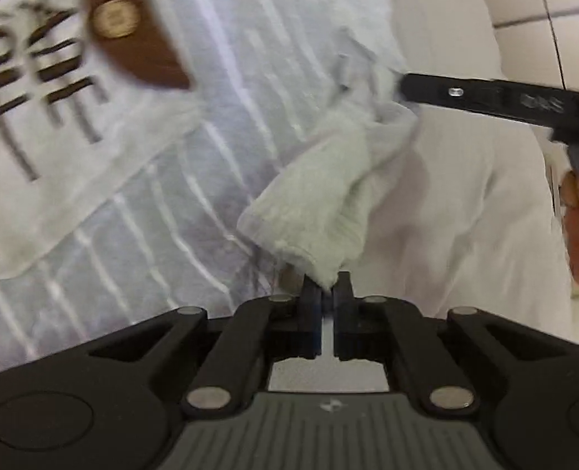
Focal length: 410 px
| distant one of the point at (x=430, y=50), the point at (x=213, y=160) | the point at (x=430, y=50) |
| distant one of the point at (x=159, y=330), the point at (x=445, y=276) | the point at (x=445, y=276) |
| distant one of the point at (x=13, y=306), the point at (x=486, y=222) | the point at (x=486, y=222) |
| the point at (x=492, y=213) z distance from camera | 42.6 cm |
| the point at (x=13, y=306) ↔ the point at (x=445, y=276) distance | 29.7 cm |
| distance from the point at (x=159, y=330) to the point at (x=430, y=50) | 33.2 cm |
